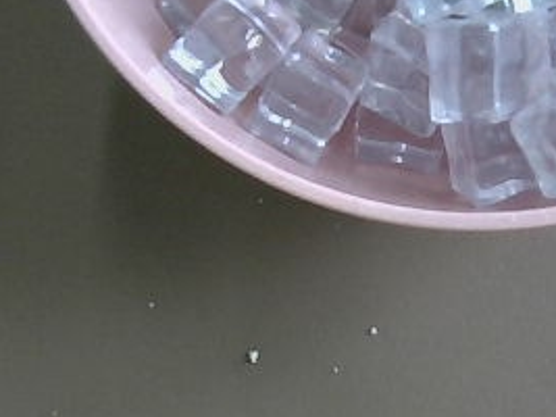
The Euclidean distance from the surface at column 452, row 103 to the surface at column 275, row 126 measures 4 cm.
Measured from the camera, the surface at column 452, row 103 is 22 cm away.
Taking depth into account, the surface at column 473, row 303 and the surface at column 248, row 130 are 10 cm apart.
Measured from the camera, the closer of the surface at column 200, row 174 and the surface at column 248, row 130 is the surface at column 248, row 130.
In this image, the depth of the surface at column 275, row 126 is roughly 24 cm.
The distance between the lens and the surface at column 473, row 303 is 29 cm.
